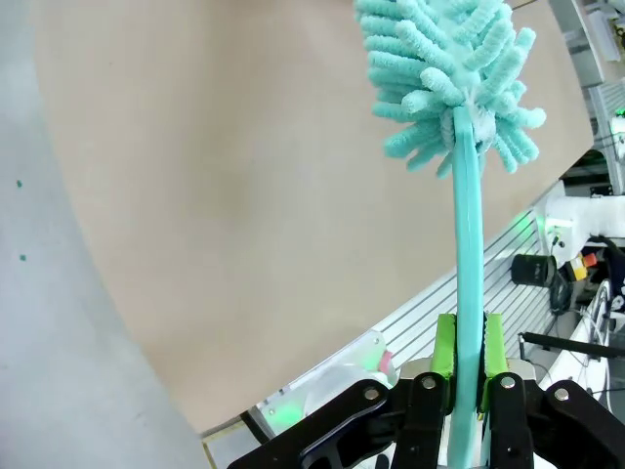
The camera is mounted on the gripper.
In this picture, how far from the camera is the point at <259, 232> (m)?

approx. 0.36 m

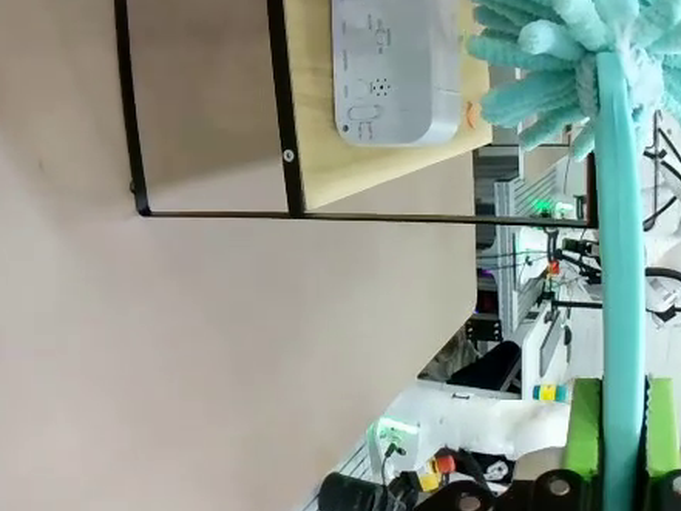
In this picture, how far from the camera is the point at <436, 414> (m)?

approx. 1.14 m

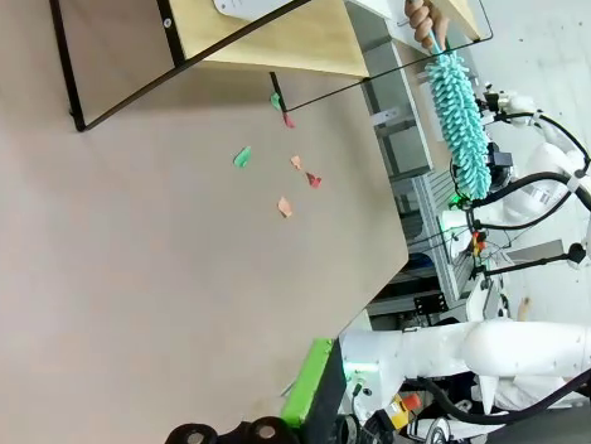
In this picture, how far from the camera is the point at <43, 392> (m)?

approx. 0.34 m

